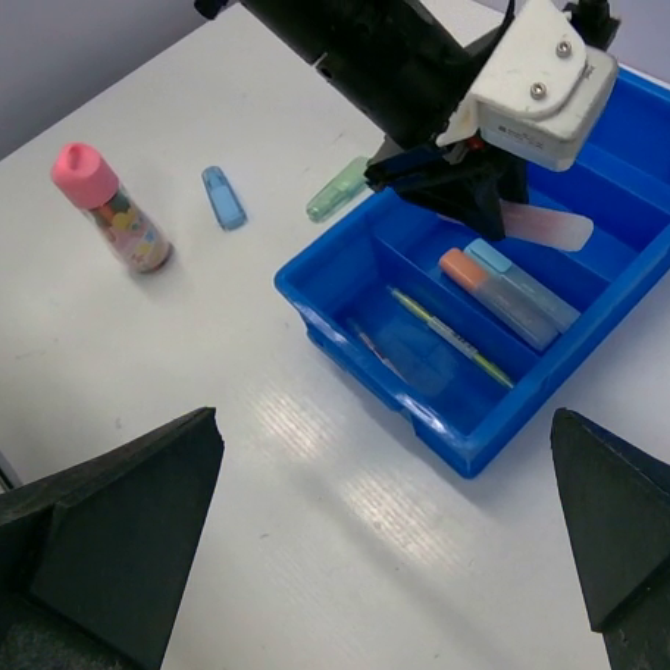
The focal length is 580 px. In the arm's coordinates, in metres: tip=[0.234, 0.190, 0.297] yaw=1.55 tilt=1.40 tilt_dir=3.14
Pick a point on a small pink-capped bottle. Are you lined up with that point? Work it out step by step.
Small pink-capped bottle: pixel (110, 204)
Spot straight below the gripper: (447, 584)
Gap right in the image ≈ -0.264 m
Gap up in the image ≈ 0.283 m
Image right, in the arm's axes = (cos(yaw), sin(yaw)) = (cos(1.55), sin(1.55)) = (0.021, 1.000)
Image up, in the arm's axes = (-sin(yaw), cos(yaw)) = (-1.000, 0.021)
Move = gap right × image right + gap up × image up = -0.264 × (0.021, 1.000) + 0.283 × (-1.000, 0.021) = (-0.289, -0.258) m
Target = tip + move = (0.234, 0.190) + (-0.289, -0.258) = (-0.055, -0.068) m
Distance to move = √((-0.289)² + (-0.258)²) = 0.387 m
Lined up (within 0.02 m)? 0.387 ≥ 0.02, so no
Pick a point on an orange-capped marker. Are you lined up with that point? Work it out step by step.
Orange-capped marker: pixel (463, 272)
Spot straight below the gripper: (447, 584)
Gap right in the image ≈ 0.023 m
Gap up in the image ≈ 0.239 m
Image right, in the arm's axes = (cos(yaw), sin(yaw)) = (cos(1.55), sin(1.55)) = (0.021, 1.000)
Image up, in the arm's axes = (-sin(yaw), cos(yaw)) = (-1.000, 0.021)
Move = gap right × image right + gap up × image up = 0.023 × (0.021, 1.000) + 0.239 × (-1.000, 0.021) = (-0.239, 0.028) m
Target = tip + move = (0.234, 0.190) + (-0.239, 0.028) = (-0.005, 0.218) m
Distance to move = √((-0.239)² + 0.028²) = 0.241 m
Lined up (within 0.02 m)? 0.241 ≥ 0.02, so no
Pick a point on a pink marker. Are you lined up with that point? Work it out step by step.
Pink marker: pixel (547, 228)
Spot straight below the gripper: (447, 584)
Gap right in the image ≈ 0.075 m
Gap up in the image ≈ 0.183 m
Image right, in the arm's axes = (cos(yaw), sin(yaw)) = (cos(1.55), sin(1.55)) = (0.021, 1.000)
Image up, in the arm's axes = (-sin(yaw), cos(yaw)) = (-1.000, 0.021)
Move = gap right × image right + gap up × image up = 0.075 × (0.021, 1.000) + 0.183 × (-1.000, 0.021) = (-0.181, 0.079) m
Target = tip + move = (0.234, 0.190) + (-0.181, 0.079) = (0.053, 0.269) m
Distance to move = √((-0.181)² + 0.079²) = 0.197 m
Lined up (within 0.02 m)? 0.197 ≥ 0.02, so no
